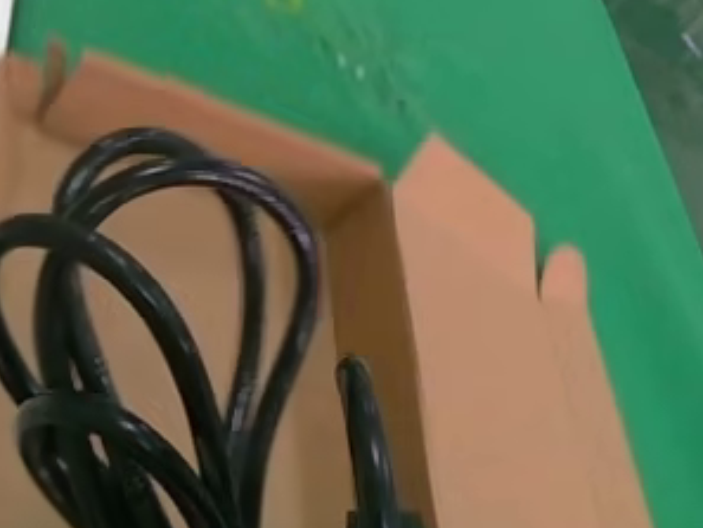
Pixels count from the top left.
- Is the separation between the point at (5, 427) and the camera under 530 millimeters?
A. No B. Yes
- B
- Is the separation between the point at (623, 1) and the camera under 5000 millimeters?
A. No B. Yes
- B
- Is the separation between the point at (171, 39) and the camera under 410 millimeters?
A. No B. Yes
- A
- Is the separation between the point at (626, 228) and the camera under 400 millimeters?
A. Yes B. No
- B
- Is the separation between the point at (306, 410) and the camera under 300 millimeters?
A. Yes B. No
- B
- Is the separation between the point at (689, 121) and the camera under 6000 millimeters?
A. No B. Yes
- B
